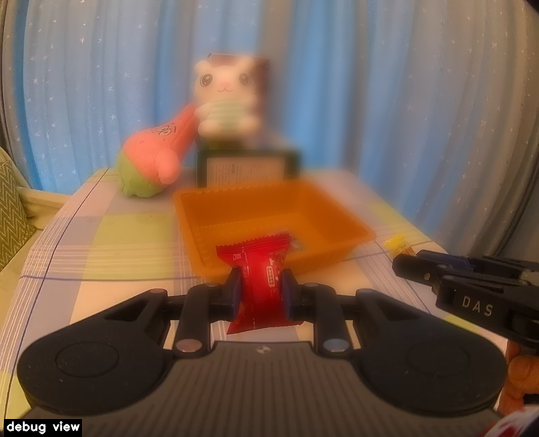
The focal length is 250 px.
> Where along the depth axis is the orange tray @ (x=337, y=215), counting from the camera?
43.2 centimetres.
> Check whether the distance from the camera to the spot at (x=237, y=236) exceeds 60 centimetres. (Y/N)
N.
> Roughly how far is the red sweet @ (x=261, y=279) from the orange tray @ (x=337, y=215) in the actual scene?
31.7 centimetres.
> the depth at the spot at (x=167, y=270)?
35.2 centimetres.
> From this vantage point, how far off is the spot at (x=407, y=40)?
60.0 centimetres.
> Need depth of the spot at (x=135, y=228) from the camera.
42.4 centimetres.
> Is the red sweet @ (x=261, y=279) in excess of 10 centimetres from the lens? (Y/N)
Y.
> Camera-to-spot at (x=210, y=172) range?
46.2 centimetres.
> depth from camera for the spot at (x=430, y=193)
90.9 centimetres.
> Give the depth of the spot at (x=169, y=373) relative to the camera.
4.7 centimetres.
